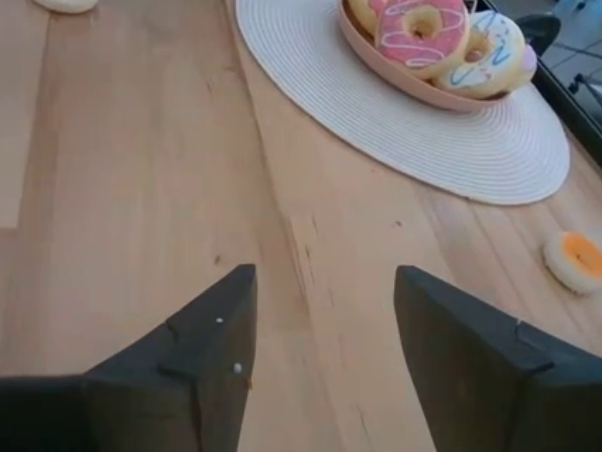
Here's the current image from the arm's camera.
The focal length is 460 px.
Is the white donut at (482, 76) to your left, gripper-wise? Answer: no
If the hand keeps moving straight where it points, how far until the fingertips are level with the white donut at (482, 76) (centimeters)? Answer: Projected onto the approach axis, the distance from the fingertips to the white donut at (482, 76) comes to 32.1 centimeters.
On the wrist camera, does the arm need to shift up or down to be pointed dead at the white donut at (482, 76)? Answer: Aiming the end effector at the white donut at (482, 76) requires, in the camera image, a move up.
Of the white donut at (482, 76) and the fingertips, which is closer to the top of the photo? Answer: The white donut at (482, 76) is closer to the top edge than the fingertips.
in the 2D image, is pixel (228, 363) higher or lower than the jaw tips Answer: Pixel (228, 363) is lower in the 2D image.
